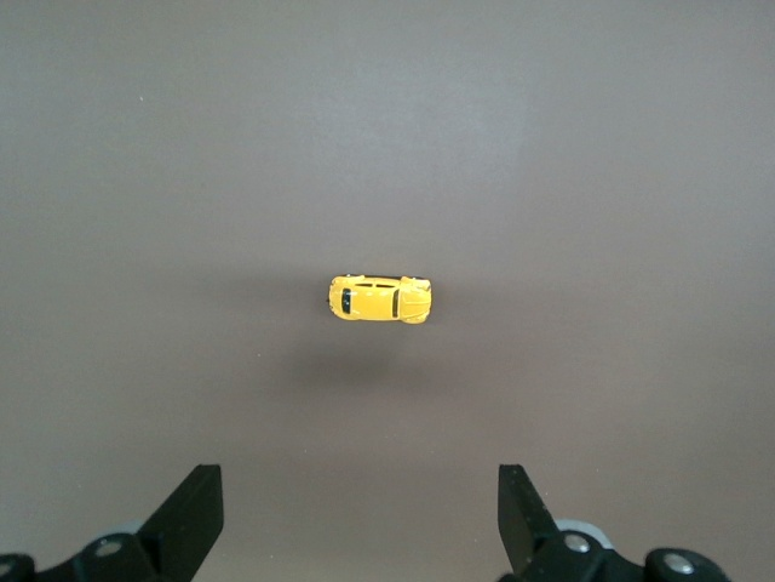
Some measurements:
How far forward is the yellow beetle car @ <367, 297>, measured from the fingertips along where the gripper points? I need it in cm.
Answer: 29.1 cm
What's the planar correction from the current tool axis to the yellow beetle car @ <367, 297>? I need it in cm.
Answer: 1.3 cm left and 3.6 cm up
